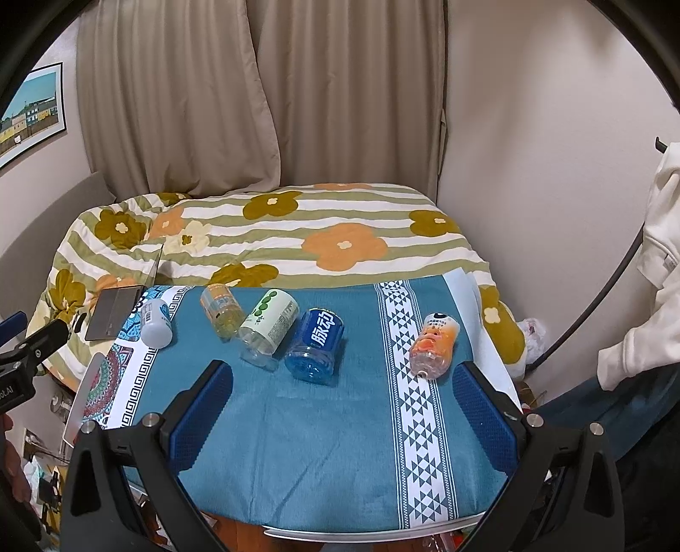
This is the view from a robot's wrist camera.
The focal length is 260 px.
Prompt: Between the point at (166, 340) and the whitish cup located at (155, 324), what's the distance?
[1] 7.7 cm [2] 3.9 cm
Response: 2

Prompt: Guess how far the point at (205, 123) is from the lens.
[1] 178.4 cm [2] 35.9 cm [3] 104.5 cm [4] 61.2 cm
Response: 3

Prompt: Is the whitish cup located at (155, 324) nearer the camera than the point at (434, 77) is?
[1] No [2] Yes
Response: 2

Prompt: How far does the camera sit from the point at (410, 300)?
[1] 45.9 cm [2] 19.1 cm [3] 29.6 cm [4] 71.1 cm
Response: 1

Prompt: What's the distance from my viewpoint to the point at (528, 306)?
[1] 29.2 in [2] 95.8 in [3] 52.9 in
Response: 1

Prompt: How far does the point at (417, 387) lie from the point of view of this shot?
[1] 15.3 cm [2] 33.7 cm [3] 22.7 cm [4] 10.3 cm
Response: 2

